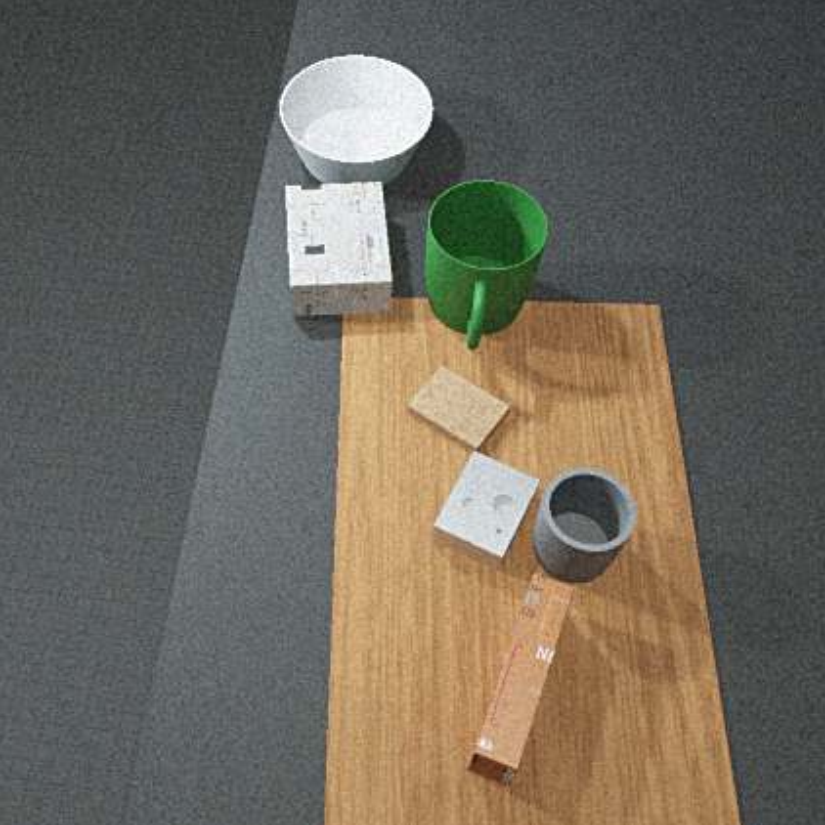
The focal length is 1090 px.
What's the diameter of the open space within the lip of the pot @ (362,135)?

140 mm

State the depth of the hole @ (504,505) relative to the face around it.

5 mm

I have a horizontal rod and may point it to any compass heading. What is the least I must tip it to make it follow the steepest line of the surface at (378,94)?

70°

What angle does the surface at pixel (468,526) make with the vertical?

89°

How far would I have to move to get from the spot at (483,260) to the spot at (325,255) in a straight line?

148 mm

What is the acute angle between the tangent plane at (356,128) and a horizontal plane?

0°

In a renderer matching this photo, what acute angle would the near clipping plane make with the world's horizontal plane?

33°

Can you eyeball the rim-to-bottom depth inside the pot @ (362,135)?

50 mm

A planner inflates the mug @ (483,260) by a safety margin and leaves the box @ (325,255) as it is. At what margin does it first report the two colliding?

30 mm

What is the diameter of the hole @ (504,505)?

19 mm

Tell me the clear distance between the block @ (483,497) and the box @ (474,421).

11 mm

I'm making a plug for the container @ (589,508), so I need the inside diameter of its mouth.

57 mm

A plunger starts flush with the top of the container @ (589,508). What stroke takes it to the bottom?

58 mm

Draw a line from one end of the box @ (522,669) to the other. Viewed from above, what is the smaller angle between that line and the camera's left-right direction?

70°

